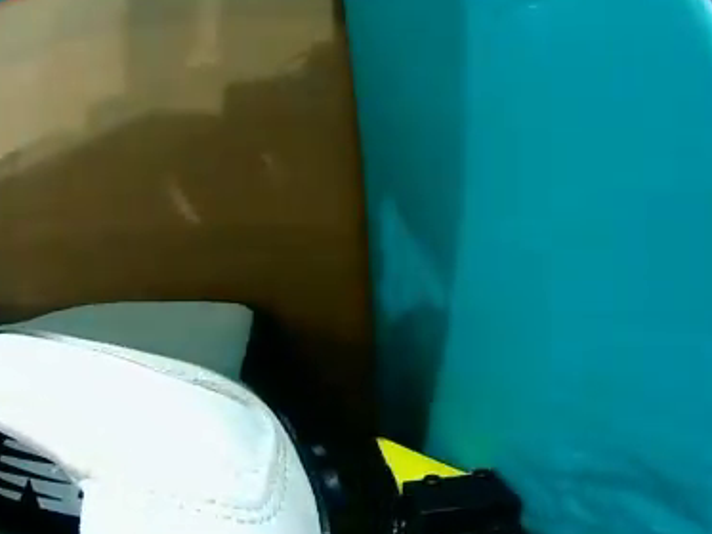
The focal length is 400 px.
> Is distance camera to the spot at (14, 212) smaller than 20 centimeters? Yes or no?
Yes
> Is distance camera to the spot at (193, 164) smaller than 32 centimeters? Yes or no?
Yes
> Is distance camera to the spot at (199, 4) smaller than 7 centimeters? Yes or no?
No
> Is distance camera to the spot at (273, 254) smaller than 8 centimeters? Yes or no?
No
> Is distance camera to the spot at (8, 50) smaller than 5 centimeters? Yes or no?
No
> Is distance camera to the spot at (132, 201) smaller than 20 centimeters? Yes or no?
Yes
